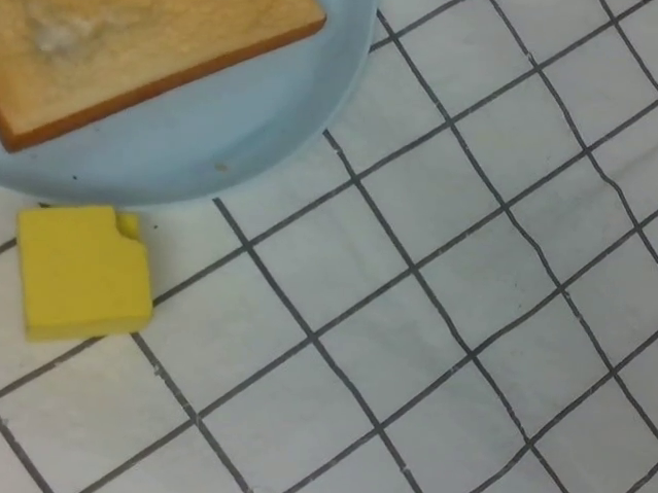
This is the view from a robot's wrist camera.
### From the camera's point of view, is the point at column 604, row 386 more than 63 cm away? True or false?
False.

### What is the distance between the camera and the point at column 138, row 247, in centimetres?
29.4

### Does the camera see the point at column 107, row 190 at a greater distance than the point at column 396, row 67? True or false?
False.

